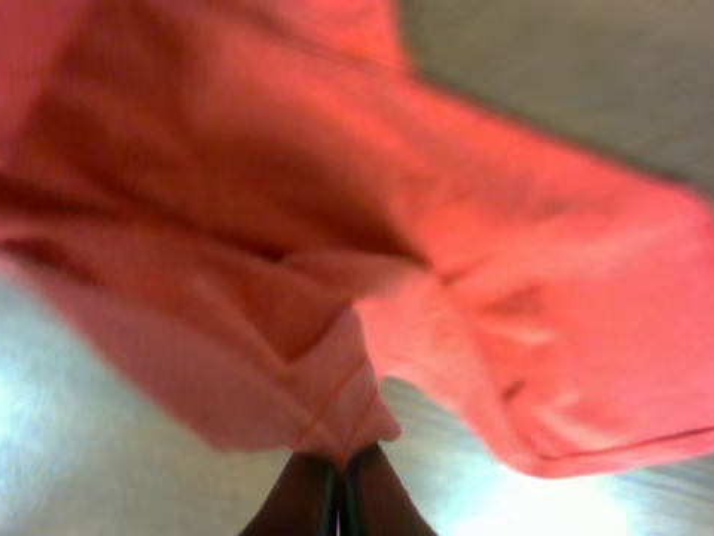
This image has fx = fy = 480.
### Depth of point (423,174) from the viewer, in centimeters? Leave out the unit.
29.7

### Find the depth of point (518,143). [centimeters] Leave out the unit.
29.6

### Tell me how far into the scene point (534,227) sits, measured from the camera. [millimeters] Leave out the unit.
297

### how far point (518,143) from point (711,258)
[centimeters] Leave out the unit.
13.8

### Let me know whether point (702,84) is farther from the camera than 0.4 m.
No

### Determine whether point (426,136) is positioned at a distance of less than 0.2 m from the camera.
No

